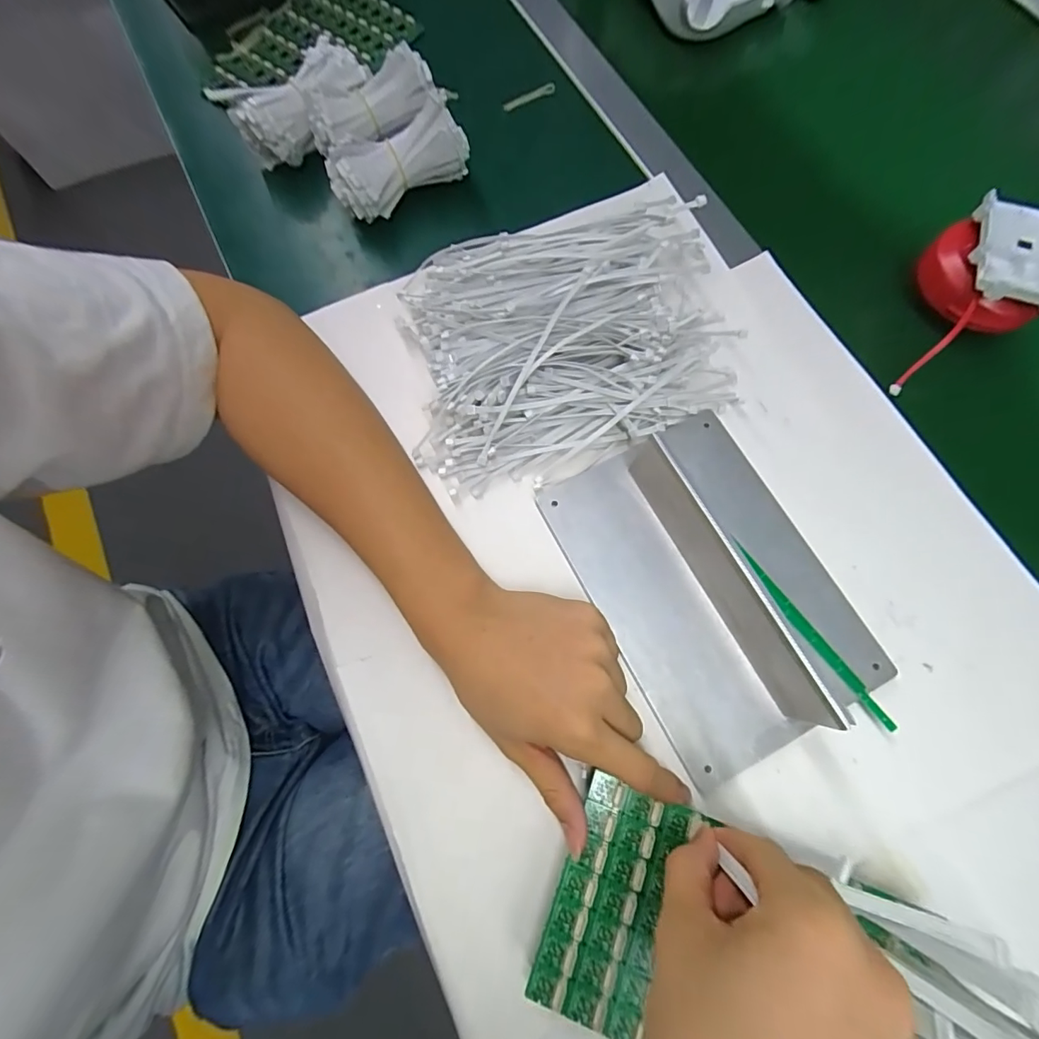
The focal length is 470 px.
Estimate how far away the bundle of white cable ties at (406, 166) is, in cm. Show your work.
Edges: (334, 194), (462, 128)
Actual size ≈ 11.4 cm
Apparent size = sqrt((462 - 334)^2 + (194 - 128)^2) = 144 px
Distance from the camera = focal length * actual size / apparent size = 470 * 11.4 / 144 = 37.2 cm
